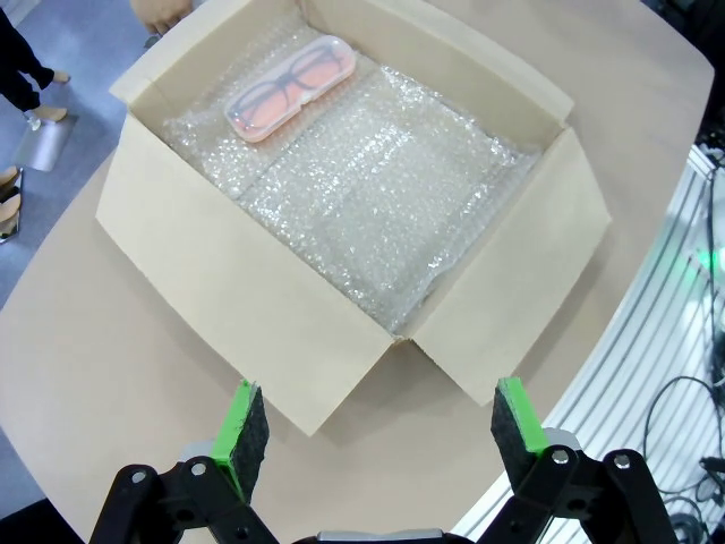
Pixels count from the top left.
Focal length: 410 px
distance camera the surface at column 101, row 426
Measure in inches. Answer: 15.0 inches
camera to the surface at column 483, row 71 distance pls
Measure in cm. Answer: 35.5 centimetres
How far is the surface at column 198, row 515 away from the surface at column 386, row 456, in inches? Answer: 12.5 inches
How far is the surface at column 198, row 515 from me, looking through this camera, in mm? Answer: 87 millimetres
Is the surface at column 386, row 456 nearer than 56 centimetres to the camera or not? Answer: Yes
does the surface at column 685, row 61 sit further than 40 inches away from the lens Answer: No
